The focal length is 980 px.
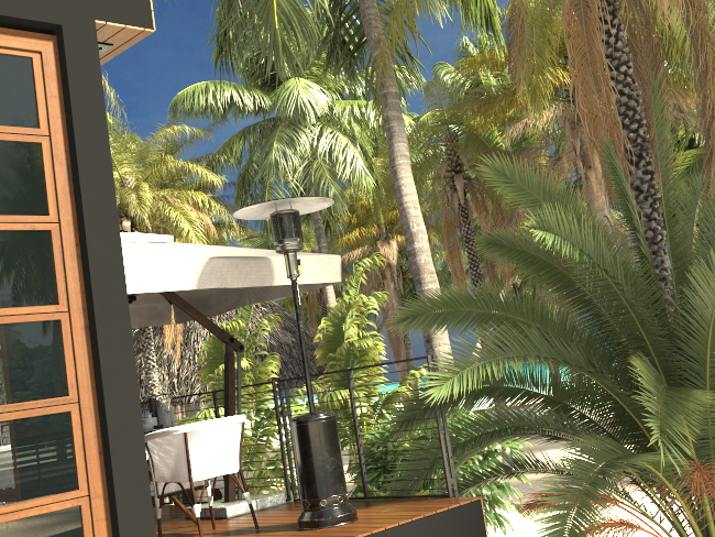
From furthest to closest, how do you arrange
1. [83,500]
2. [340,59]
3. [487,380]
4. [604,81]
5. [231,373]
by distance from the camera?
[340,59] > [604,81] > [487,380] > [231,373] > [83,500]

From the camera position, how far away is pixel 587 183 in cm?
2160

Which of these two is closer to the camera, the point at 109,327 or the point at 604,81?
the point at 109,327

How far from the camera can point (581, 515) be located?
6185 mm

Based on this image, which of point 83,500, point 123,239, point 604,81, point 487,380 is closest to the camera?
point 83,500

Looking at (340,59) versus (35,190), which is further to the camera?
(340,59)

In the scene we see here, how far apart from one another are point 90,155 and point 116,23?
79 cm

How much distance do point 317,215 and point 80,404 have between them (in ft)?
91.5

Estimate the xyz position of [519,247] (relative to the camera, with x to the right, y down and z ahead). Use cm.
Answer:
(155, -21, 926)

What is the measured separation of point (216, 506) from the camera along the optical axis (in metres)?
7.72

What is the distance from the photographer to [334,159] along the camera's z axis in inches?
1216

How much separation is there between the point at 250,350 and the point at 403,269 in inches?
1197

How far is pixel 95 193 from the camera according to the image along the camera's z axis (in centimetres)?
501

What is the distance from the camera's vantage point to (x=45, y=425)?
4712mm

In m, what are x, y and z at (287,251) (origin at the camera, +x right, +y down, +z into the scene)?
(-0.47, -0.12, 6.62)

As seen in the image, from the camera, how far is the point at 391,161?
50.7ft

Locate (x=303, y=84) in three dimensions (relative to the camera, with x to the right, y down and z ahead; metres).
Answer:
(-1.66, -5.62, 29.65)

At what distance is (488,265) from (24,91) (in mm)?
20648

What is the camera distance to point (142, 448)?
16.2 feet

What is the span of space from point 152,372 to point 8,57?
1941cm

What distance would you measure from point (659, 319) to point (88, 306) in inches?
210

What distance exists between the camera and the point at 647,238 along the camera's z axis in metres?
10.3

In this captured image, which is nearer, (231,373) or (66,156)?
(66,156)
